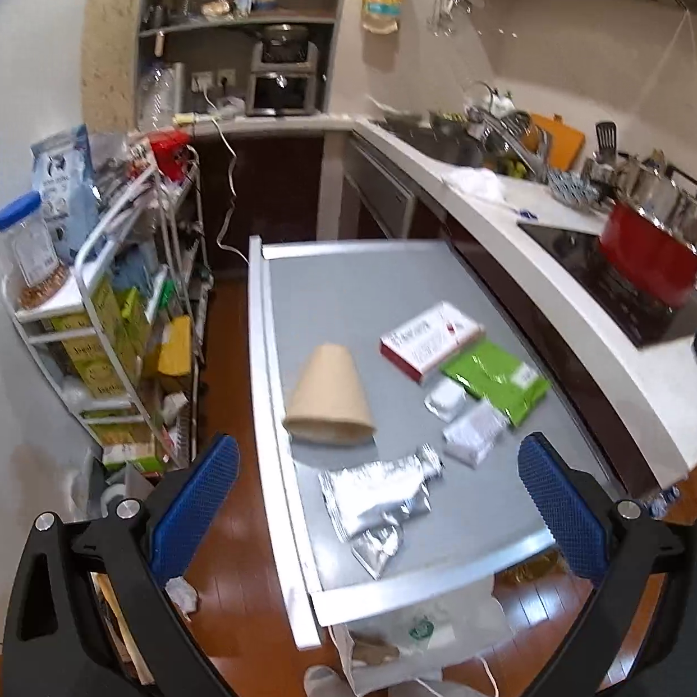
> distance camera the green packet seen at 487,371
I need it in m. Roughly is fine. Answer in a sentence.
Along the camera's viewing axis, the green packet seen at 487,371 is 0.41 m out.
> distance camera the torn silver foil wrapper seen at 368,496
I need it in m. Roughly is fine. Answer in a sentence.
Along the camera's viewing axis, the torn silver foil wrapper seen at 368,496 is 0.28 m out.
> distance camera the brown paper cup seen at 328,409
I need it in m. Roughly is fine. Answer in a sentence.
Along the camera's viewing axis, the brown paper cup seen at 328,409 is 0.30 m out.
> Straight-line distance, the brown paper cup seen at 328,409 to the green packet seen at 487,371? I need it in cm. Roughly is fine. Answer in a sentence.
A string stretched from the brown paper cup seen at 328,409 to the green packet seen at 487,371 would measure 21 cm.
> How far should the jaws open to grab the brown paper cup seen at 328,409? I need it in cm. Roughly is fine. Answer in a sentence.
The brown paper cup seen at 328,409 is roughly 7 cm across.
